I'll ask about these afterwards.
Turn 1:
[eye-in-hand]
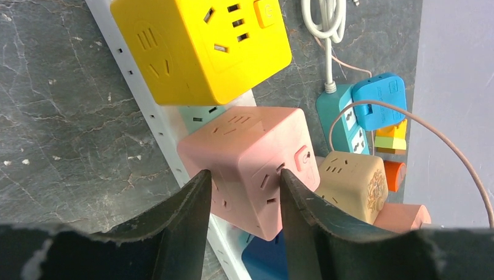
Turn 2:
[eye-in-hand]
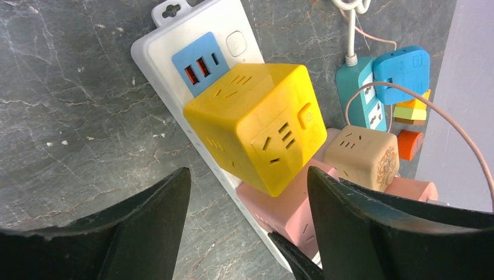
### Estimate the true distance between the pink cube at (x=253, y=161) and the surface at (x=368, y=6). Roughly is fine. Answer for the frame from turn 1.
approx. 39 cm

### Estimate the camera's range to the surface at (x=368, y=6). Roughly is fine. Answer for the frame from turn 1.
approx. 40 cm

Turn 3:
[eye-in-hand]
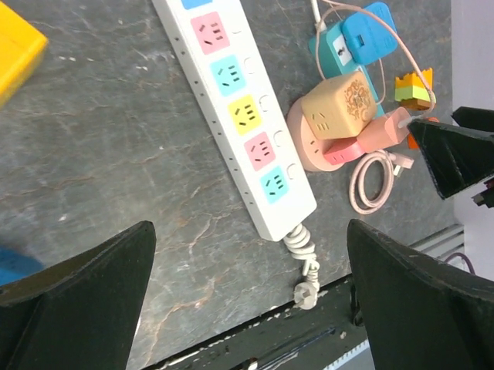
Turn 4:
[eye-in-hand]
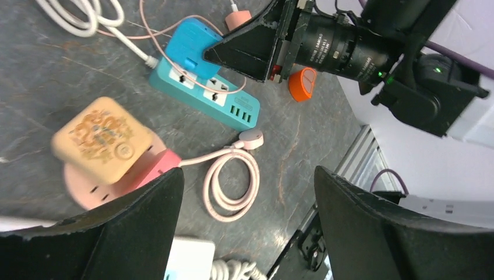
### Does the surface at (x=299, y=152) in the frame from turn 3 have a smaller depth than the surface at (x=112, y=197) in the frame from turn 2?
no

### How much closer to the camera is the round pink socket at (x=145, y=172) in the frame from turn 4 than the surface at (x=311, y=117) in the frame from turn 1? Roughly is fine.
9 cm

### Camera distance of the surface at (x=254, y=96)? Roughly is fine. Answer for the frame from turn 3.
approx. 35 cm

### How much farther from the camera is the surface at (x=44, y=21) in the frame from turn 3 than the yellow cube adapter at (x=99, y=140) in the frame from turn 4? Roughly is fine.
7 cm

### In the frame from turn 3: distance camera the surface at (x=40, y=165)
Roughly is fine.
approx. 27 cm

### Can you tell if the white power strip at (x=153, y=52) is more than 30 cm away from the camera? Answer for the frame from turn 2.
no

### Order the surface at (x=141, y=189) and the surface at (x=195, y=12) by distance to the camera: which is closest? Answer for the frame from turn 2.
the surface at (x=195, y=12)

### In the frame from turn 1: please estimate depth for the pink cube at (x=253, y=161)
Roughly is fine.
approx. 13 cm

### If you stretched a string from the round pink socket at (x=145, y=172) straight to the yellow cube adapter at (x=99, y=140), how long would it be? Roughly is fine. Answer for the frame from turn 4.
approx. 5 cm

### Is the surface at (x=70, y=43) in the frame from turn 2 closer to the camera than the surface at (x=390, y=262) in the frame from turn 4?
no

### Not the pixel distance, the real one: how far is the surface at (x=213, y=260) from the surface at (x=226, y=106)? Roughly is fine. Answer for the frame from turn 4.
approx. 21 cm

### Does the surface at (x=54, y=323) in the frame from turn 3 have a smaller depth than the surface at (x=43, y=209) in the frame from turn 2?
yes

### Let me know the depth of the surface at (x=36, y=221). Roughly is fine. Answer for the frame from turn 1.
approx. 15 cm

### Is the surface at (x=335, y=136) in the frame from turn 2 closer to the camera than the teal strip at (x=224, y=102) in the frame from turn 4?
yes

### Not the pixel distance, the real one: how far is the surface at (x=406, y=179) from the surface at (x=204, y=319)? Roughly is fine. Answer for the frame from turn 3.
approx. 43 cm

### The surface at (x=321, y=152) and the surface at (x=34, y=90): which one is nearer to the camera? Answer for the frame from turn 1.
the surface at (x=34, y=90)

